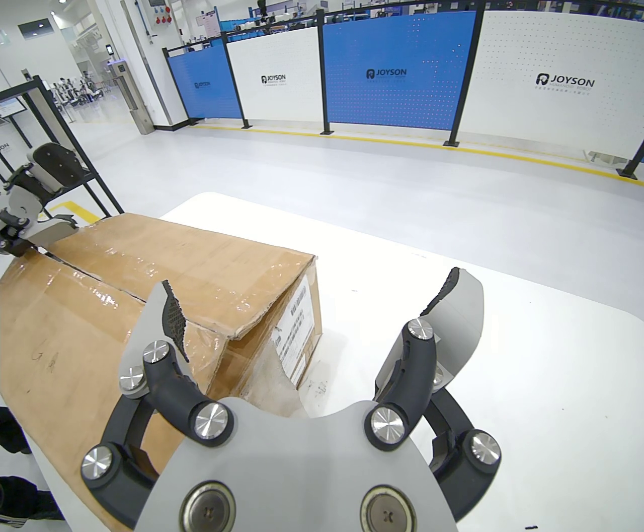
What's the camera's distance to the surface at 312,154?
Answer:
99.8 in from the camera.
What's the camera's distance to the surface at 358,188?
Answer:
76.2 in from the camera.
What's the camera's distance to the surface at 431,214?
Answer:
63.0 in from the camera.
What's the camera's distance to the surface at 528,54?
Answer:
63.9 in from the camera.
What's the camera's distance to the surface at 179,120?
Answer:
154.5 in from the camera.
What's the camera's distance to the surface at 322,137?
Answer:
111.5 in from the camera.
